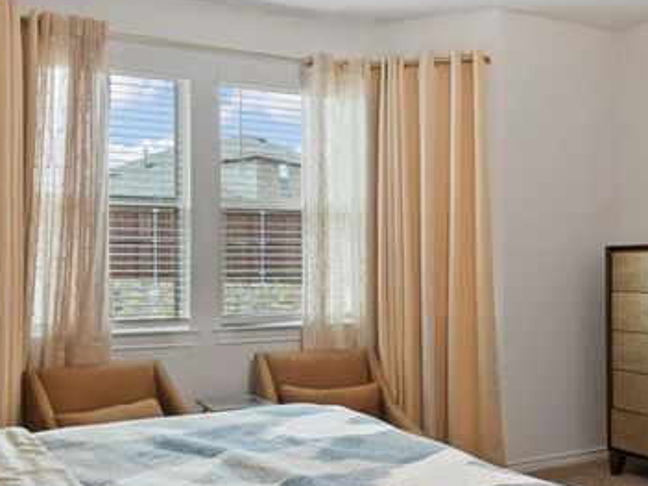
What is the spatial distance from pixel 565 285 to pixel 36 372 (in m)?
3.00

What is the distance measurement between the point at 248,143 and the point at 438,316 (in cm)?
142

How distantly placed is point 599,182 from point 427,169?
123cm

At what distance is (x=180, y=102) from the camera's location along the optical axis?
373 centimetres

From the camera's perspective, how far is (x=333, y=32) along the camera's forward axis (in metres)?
4.14

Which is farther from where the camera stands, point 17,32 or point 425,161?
point 425,161

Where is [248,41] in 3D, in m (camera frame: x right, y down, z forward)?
(-0.42, -1.08, 3.87)

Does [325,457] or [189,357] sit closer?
[325,457]

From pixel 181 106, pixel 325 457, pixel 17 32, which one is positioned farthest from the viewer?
pixel 181 106

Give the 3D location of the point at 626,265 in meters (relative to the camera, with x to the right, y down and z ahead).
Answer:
(1.65, 0.13, 4.05)

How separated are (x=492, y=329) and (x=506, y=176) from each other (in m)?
0.87

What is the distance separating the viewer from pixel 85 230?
129 inches

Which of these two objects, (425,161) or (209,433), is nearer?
(209,433)

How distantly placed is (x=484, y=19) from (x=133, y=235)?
2.27 meters

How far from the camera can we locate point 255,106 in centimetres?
393

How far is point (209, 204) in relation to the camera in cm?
374

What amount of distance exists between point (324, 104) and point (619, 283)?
192 centimetres

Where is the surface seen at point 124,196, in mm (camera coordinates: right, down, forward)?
(-1013, -229, 3537)

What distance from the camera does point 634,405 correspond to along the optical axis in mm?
3980

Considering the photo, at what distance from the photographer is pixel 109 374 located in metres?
3.24

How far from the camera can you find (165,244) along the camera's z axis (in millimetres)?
3645

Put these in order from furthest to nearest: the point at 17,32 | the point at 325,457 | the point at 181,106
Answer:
the point at 181,106, the point at 17,32, the point at 325,457

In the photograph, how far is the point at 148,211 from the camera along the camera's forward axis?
3599 millimetres
